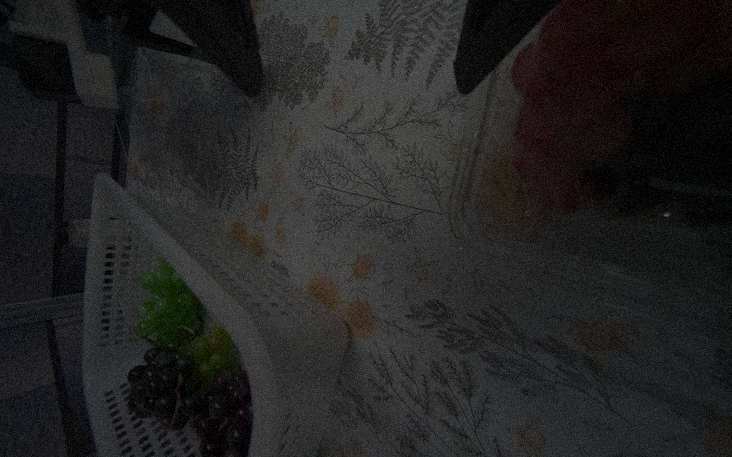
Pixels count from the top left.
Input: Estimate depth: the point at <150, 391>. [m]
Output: 0.252 m.
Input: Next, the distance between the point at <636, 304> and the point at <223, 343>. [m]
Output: 0.320 m.
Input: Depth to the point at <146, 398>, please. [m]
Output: 0.263 m.
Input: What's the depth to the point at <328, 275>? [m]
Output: 0.224 m.
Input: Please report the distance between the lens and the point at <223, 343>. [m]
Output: 0.269 m.
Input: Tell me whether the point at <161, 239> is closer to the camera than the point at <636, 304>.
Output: No.
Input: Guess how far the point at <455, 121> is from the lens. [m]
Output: 0.160 m.
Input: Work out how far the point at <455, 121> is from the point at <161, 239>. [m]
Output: 0.199 m.
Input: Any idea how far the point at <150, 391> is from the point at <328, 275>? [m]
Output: 0.212 m.
